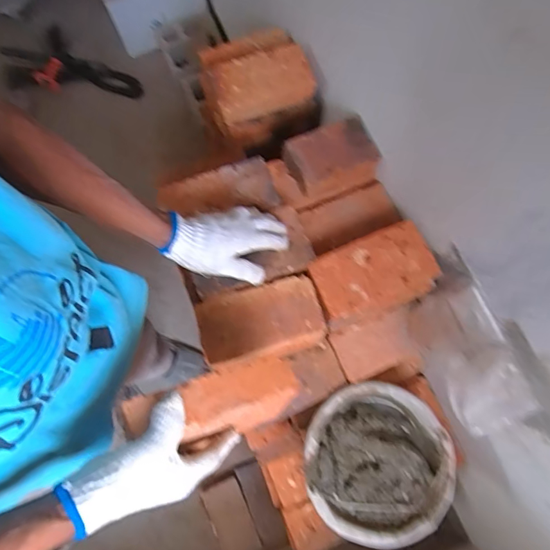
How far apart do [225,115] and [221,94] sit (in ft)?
0.124

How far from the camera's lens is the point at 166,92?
140.9cm

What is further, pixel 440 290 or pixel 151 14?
pixel 151 14

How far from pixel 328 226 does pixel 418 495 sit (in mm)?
486

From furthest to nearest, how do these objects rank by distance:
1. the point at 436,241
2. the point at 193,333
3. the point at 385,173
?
the point at 193,333 > the point at 385,173 > the point at 436,241

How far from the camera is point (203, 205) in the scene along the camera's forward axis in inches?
27.24

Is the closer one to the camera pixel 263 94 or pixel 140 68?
pixel 263 94

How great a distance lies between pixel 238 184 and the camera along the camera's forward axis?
0.697 metres

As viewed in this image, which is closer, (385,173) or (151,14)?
(385,173)

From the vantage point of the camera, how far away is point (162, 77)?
141.9 cm

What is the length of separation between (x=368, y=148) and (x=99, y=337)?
53.6 centimetres

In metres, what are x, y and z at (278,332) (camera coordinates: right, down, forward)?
(0.005, 0.086, 0.633)

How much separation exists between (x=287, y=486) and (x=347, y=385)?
0.312m

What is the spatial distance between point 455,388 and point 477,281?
158 mm

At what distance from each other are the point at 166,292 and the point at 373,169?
744 mm

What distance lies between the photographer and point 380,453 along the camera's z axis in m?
0.753

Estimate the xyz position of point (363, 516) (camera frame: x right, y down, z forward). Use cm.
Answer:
(15.2, 41.4, 72.7)

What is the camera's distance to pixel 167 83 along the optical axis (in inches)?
55.48

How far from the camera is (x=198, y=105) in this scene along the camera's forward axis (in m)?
1.363

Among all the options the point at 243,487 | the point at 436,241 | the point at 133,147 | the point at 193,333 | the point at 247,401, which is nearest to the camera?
the point at 247,401

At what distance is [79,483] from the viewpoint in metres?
0.375

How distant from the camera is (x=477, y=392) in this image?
600 millimetres

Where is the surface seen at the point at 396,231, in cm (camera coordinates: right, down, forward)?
(19.6, -7.0, 68.7)
